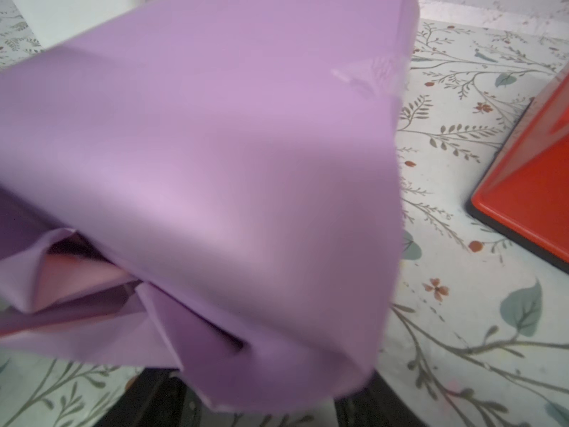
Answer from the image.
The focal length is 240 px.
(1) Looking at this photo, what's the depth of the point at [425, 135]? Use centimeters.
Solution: The distance between the lens and the point at [425, 135] is 19.6 cm.
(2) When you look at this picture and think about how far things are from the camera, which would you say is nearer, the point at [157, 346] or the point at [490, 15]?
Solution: Measured from the camera, the closer of the point at [157, 346] and the point at [490, 15] is the point at [157, 346].
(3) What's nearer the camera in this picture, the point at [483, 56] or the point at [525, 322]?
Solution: In the depth comparison of the point at [483, 56] and the point at [525, 322], the closer one is the point at [525, 322].
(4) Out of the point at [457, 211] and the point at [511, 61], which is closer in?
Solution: In this photo, of the point at [457, 211] and the point at [511, 61], the one closer to the camera is the point at [457, 211].
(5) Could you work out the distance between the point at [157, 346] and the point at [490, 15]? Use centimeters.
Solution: Measured point to point, the point at [157, 346] and the point at [490, 15] are 49.8 cm apart.
